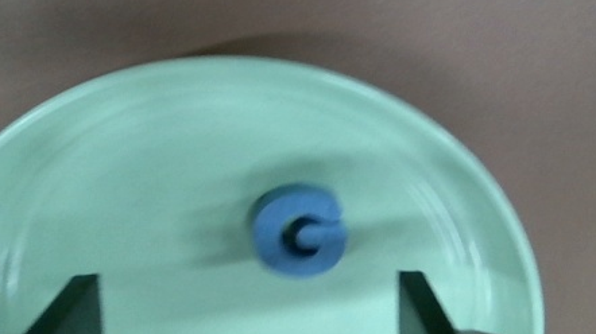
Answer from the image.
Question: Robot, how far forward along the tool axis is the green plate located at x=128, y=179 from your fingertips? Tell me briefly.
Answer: Something like 0.5in.

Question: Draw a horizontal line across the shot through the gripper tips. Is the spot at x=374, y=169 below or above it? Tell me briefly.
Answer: The spot at x=374, y=169 appears above the gripper tips in the shot.

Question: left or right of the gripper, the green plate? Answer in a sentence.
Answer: I'd say left.

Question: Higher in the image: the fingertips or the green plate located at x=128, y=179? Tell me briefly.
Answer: In the image, the green plate located at x=128, y=179 appears higher than the fingertips.

